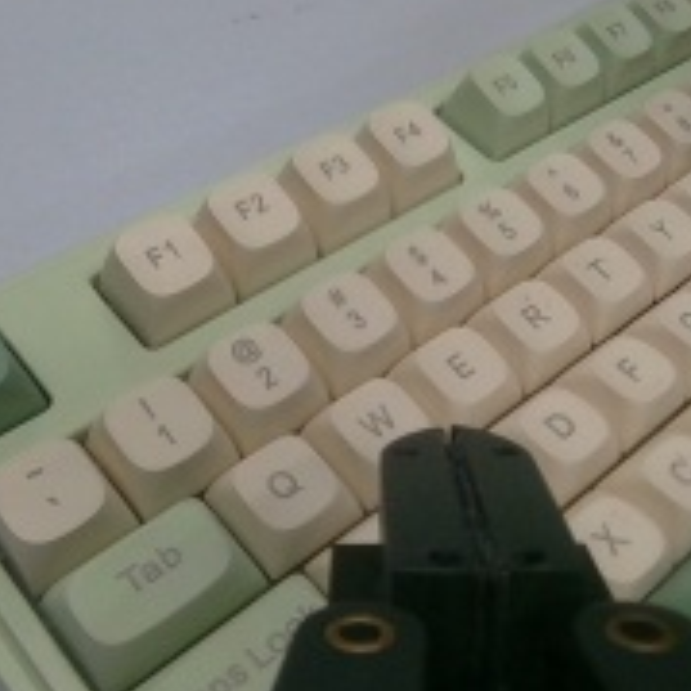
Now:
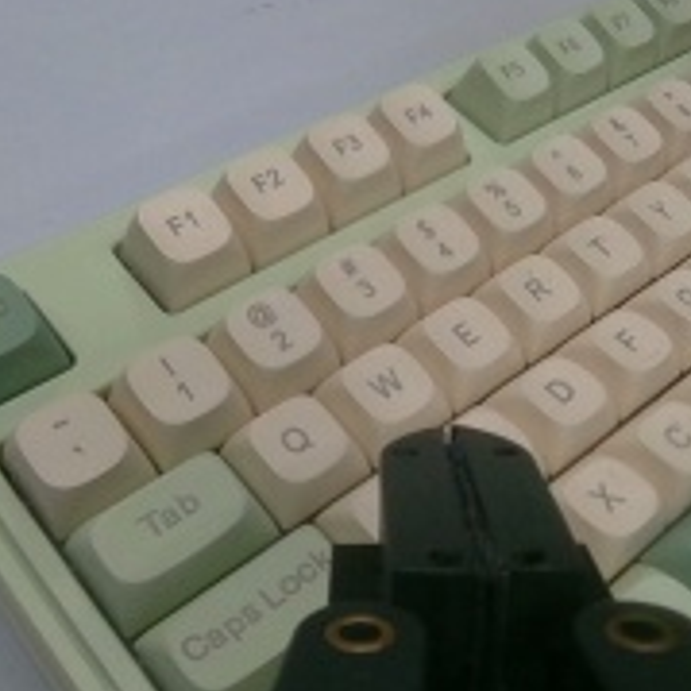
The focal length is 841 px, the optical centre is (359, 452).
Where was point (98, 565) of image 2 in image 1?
[75, 625]
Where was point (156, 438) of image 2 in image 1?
[136, 485]
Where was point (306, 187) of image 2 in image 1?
[292, 212]
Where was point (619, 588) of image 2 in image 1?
hidden
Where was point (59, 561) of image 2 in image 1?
[35, 619]
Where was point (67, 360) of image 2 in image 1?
[42, 402]
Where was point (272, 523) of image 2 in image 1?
[259, 573]
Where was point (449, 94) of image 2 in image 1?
[440, 110]
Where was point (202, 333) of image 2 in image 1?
[183, 372]
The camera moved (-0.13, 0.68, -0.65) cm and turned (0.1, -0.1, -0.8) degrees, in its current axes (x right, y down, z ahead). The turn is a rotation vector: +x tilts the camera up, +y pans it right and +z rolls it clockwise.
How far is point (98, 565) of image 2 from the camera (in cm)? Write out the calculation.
In image 1: (75, 625)
Lens distortion: small
With the camera's turn undone = (75, 625) rotated by (-0.1, 0.1, 0.8) degrees = (74, 622)
Shift in y = 622 - 565 = 57 px
Pixels from centre = 622 - 452 = 170 px
Depth = (focal length · move down - pixels from centre · move ahead) / shift = (841 · 0.68 - 170 · (-0.65)) / 57 = (571.88 - (-110.5)) / 57 = 682.38 / 57 = 12.0 cm
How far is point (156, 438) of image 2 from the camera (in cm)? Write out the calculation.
In image 1: (136, 485)
Lens distortion: small
With the camera's turn undone = (136, 485) rotated by (-0.1, 0.1, 0.8) degrees = (137, 483)
Shift in y = 483 - 438 = 45 px
Pixels from centre = 483 - 452 = 31 px
Depth = (focal length · move down - pixels from centre · move ahead) / shift = (841 · 0.68 - 31 · (-0.65)) / 45 = (571.88 - (-20.15)) / 45 = 592.03 / 45 = 13.2 cm
